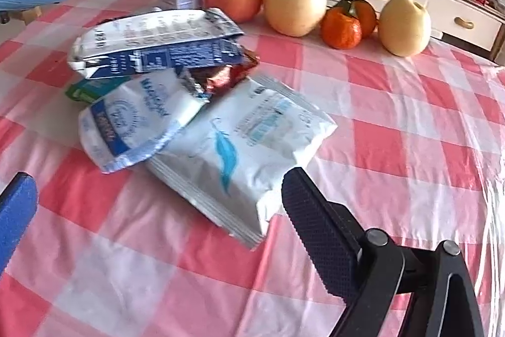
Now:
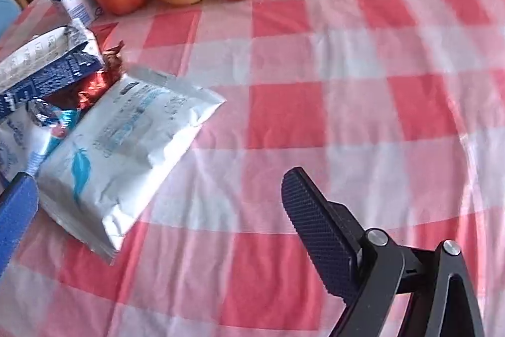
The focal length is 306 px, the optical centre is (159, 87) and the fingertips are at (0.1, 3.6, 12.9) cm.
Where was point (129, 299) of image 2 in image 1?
[264, 286]
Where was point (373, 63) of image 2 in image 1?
[433, 128]
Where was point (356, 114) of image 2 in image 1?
[424, 161]
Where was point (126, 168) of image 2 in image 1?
[274, 159]
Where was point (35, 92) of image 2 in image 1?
[170, 62]
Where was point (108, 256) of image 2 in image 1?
[252, 241]
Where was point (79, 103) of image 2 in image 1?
[206, 88]
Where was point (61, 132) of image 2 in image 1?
[200, 110]
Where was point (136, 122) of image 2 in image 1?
[277, 121]
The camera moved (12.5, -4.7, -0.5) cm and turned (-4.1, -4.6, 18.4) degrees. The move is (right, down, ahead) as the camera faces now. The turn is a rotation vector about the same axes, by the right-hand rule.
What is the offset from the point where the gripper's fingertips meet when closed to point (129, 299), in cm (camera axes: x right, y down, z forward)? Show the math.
In image 1: (264, 286)
Lens distortion: too large to triangulate
Estimated depth ≈ 15.0 cm
Right of the camera ≈ -1.8 cm
Down from the camera ≈ 12.6 cm
From the fingertips = (right, down, depth) - fingertips = (-1.8, 12.6, 15.0) - (0.1, 3.6, 12.9) = (-1.9, 9.0, 2.1) cm
If I closed now, would that point be between the fingertips? no
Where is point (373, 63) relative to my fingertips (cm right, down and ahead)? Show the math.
In image 1: (433, 128)
Lens distortion: too large to triangulate
Estimated depth ≈ 19.6 cm
Right of the camera ≈ 16.8 cm
Down from the camera ≈ -1.9 cm
From the fingertips = (right, down, depth) - fingertips = (16.8, -1.9, 19.6) - (0.1, 3.6, 12.9) = (16.7, -5.5, 6.7) cm
If I closed now, would that point be between the fingertips? no
